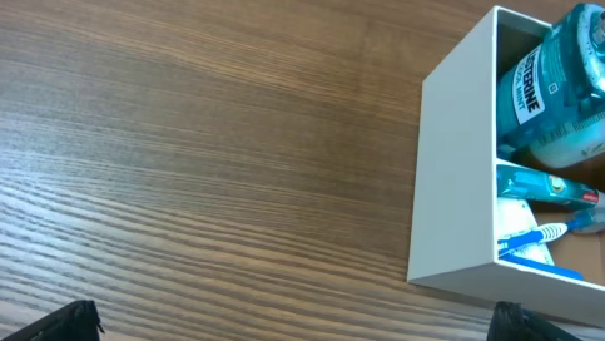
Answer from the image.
As seen in the photo, which lies farther from the camera: pixel (99, 63) or pixel (455, 258)?
(A) pixel (455, 258) (B) pixel (99, 63)

B

As seen in the photo, which lies farther from the camera: pixel (456, 8) or pixel (75, 168)?
(A) pixel (75, 168) (B) pixel (456, 8)

B

Pixel (40, 49) is how far from the camera?
(A) 7.3 inches (B) 12.0 inches

B

What's the camera's distance to pixel (218, 329)?
(A) 10.5 inches (B) 17.0 inches

A

